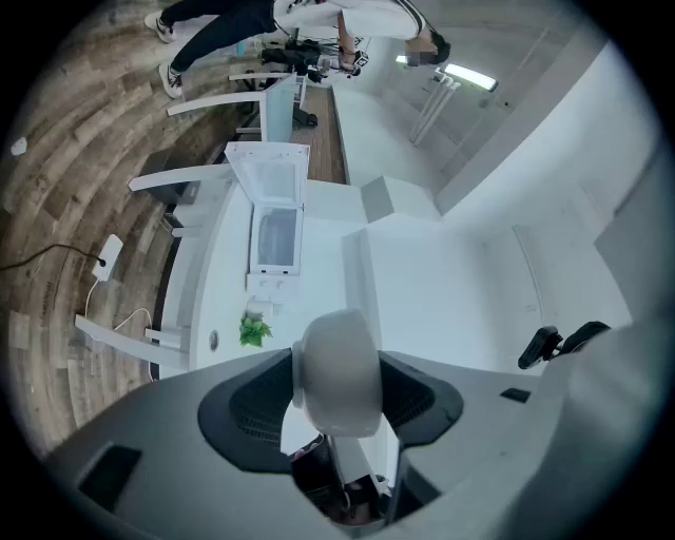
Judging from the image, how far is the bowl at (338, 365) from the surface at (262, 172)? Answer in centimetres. 56.3
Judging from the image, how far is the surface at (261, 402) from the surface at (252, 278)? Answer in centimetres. 68.1
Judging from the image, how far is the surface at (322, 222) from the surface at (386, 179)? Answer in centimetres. 61.2
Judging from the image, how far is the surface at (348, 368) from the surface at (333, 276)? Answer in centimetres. 97.4
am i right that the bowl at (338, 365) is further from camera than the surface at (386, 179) Nope.
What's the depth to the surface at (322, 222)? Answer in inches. 39.8
